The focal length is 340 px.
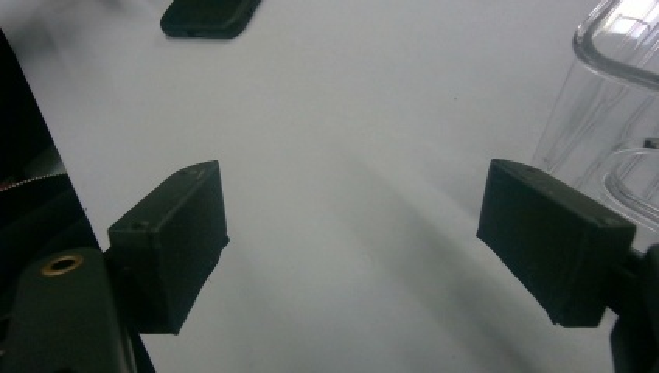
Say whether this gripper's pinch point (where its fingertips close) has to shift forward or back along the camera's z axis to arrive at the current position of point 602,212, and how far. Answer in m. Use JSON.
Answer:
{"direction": "back", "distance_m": 0.046}

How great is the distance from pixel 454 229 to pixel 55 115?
30.6cm

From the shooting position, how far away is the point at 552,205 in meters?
0.072

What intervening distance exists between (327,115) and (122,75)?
18.5cm

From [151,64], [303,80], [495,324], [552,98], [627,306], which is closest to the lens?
[627,306]

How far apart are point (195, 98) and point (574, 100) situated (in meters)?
0.212

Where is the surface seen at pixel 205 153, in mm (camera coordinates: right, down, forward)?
(-72, -19, 199)

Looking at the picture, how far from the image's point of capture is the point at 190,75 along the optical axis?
23.6cm

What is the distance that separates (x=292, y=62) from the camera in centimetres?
21.1

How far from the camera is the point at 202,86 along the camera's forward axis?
22.6 cm

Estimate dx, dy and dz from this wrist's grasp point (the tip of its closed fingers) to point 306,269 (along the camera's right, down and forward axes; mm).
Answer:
(-19, 30, 37)

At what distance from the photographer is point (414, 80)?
17.7 centimetres

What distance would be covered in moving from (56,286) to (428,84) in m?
0.166

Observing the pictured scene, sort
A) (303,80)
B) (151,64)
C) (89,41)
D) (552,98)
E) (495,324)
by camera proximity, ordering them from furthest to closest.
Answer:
(89,41), (151,64), (303,80), (552,98), (495,324)

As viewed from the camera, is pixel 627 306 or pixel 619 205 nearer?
pixel 627 306

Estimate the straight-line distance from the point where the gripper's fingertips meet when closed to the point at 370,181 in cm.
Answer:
4.9

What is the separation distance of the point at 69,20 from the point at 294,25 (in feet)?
0.858

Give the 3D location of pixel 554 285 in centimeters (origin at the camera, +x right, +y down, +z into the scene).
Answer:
(4.8, 2.1, 7.2)

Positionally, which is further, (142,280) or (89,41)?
(89,41)

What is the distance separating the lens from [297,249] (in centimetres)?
15.5

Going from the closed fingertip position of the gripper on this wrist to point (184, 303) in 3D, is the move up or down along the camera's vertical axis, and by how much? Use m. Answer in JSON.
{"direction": "down", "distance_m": 0.021}

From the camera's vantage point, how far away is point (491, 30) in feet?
0.580

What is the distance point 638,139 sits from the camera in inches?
5.17

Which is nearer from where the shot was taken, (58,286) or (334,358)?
(58,286)

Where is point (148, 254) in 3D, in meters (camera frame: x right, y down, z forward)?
(-0.036, 0.014, 0.067)

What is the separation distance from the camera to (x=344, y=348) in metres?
0.131
